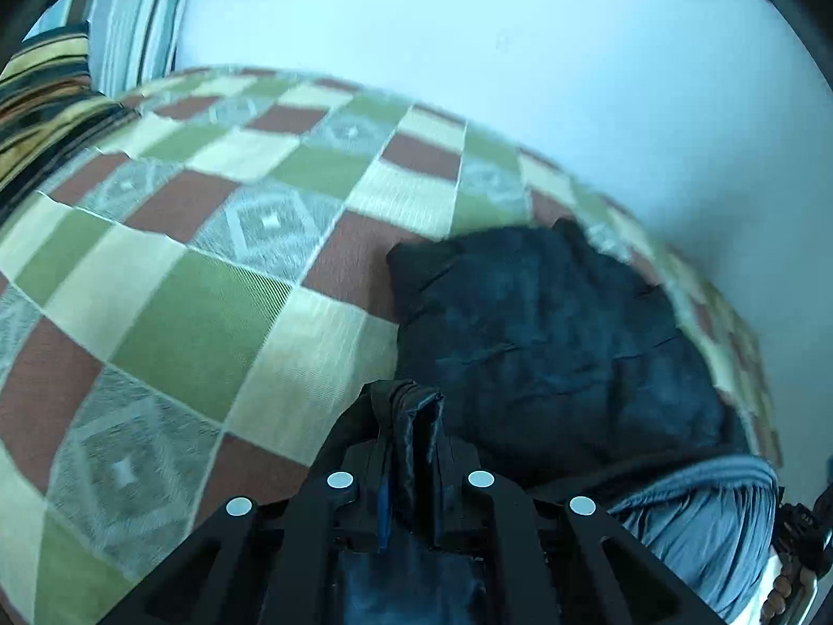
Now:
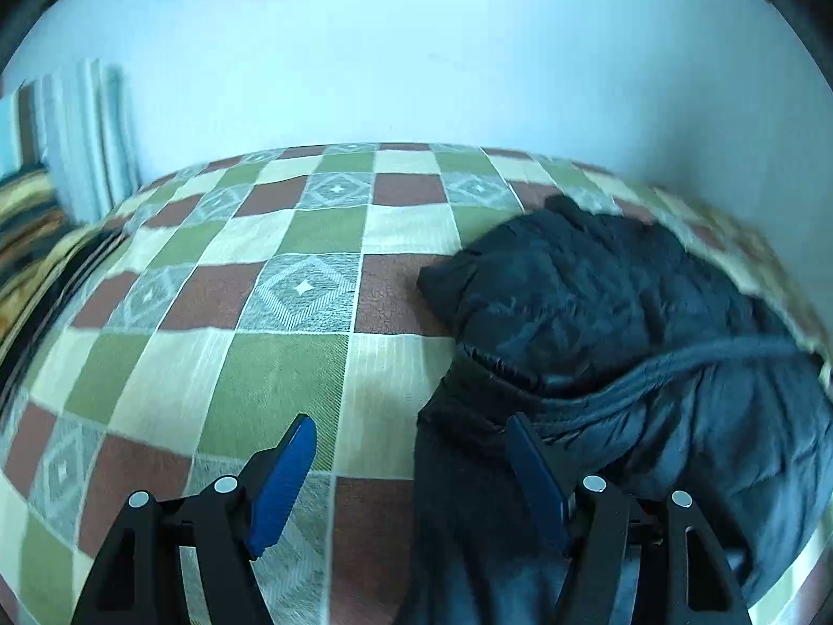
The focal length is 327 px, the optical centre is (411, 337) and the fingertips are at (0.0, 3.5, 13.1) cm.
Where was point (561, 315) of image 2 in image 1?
[520, 352]
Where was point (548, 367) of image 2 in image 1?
[485, 401]
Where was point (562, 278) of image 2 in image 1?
[540, 311]
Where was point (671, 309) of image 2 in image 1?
[642, 389]
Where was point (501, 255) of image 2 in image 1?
[484, 261]
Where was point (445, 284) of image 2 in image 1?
[414, 268]
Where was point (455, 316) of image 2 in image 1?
[410, 306]
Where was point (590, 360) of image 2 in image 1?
[531, 413]
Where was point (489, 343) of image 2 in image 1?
[429, 351]
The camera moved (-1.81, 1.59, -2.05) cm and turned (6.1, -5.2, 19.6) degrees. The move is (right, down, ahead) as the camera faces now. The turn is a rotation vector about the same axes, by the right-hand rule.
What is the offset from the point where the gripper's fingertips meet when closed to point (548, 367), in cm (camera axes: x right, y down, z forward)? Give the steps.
In image 1: (485, 401)
Lens distortion: small
With the camera's turn undone = (485, 401) rotated by (-6.1, 5.2, -19.6) degrees = (543, 404)
Parallax in y = 404 − 367 = 37 px
Pixels from centre = 404 − 337 = 67 px
Depth = (focal length × move down − pixels from centre × move ahead) / parallax = (327 × 1.59 − 67 × (-2.05)) / 37 = (519.93 − (-137.35)) / 37 = 657.28 / 37 = 17.8 cm
Right of the camera ≈ 7.9 cm
Down from the camera ≈ 1.7 cm
From the fingertips = (right, down, depth) − fingertips = (7.9, 1.7, 17.8) − (0.0, 3.5, 13.1) = (7.9, -1.8, 4.7) cm
Between the fingers? no
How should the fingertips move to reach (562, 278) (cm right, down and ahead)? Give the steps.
In image 1: (540, 311)
Lens distortion: too large to triangulate
Depth ≈ 24.1 cm
Right of the camera ≈ 12.2 cm
Down from the camera ≈ -4.8 cm
From the fingertips = (right, down, depth) − fingertips = (12.2, -4.8, 24.1) − (0.0, 3.5, 13.1) = (12.2, -8.3, 11.0) cm
Between the fingers? no
